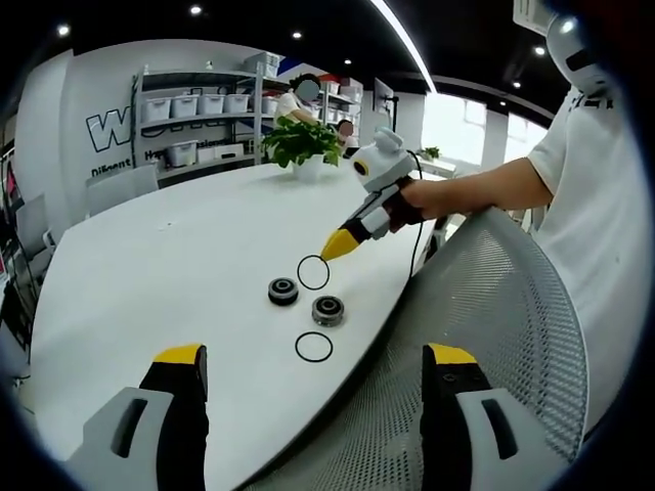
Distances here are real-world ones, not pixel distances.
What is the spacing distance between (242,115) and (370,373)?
267.3cm

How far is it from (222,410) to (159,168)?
9.003ft

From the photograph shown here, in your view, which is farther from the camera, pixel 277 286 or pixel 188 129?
pixel 188 129

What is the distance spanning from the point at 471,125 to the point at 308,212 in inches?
228.99

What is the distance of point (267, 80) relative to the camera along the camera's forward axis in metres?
2.152

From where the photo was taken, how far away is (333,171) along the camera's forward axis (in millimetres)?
1243

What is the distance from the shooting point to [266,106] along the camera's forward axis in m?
2.333

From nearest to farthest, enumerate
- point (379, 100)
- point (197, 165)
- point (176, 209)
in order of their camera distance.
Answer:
point (176, 209) < point (379, 100) < point (197, 165)

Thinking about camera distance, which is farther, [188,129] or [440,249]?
[188,129]

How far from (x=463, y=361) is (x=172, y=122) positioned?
2.391 meters

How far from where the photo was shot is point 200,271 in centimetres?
34.2

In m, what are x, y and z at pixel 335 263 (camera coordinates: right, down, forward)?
(0.022, 0.025, 0.395)

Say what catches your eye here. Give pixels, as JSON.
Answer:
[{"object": "grey mesh chair", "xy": [491, 338]}, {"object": "thin black rubber ring", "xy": [312, 274]}]

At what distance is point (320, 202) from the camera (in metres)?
0.704

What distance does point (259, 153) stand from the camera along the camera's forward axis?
8.278 ft

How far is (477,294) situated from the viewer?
0.610ft

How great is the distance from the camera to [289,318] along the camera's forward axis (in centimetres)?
27.5

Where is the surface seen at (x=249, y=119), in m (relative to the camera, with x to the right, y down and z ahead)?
(-1.070, -1.894, 2.609)
